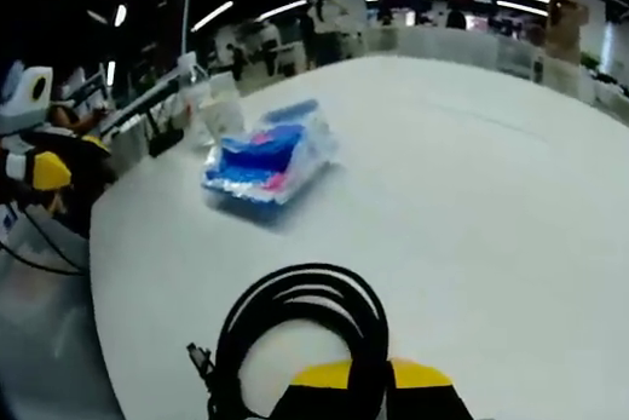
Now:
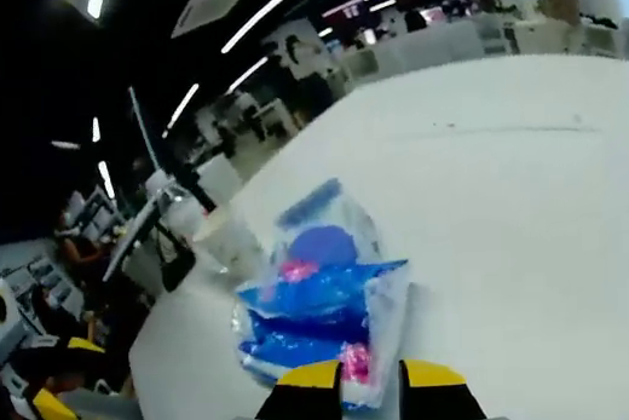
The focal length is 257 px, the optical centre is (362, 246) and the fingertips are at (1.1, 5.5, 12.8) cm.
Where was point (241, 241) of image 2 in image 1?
[232, 119]
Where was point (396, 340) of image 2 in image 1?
[309, 172]
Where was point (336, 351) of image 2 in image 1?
[266, 176]
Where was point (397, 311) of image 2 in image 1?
[317, 158]
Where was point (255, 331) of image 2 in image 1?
[221, 164]
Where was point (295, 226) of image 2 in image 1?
[274, 123]
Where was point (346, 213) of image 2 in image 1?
[314, 122]
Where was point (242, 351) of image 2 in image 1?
[207, 178]
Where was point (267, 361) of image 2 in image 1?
[224, 181]
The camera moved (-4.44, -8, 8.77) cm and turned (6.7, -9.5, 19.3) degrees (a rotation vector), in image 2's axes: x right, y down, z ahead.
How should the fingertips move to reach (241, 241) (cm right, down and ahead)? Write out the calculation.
Match in image 1: (232, 119)
Lens distortion: too large to triangulate
Depth by eye ≈ 27.1 cm
Right of the camera ≈ -13.8 cm
Down from the camera ≈ -0.6 cm
From the fingertips = (right, down, depth) - fingertips = (-13.8, -0.6, 27.1) - (1.1, 5.5, 12.8) = (-14.9, -6.1, 14.3) cm
Between the fingers? no
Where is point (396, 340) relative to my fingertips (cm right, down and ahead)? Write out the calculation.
Match in image 1: (309, 172)
Lens distortion: too large to triangulate
Depth by eye ≈ 14.3 cm
Right of the camera ≈ 2.0 cm
Down from the camera ≈ 5.5 cm
From the fingertips = (right, down, depth) - fingertips = (2.0, 5.5, 14.3) - (1.1, 5.5, 12.8) = (0.9, 0.0, 1.5) cm
Between the fingers? no
